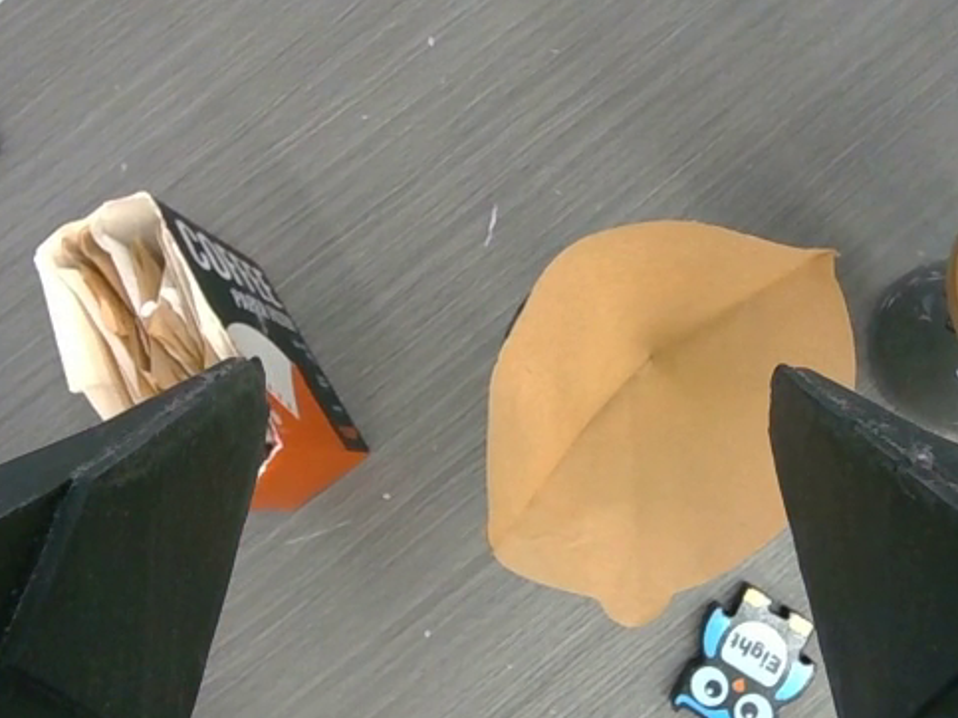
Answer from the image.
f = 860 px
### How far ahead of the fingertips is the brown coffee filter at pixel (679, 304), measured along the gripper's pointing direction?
0.083 metres more.

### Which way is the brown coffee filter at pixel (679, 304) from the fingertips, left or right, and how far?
0.049 metres right, roughly.

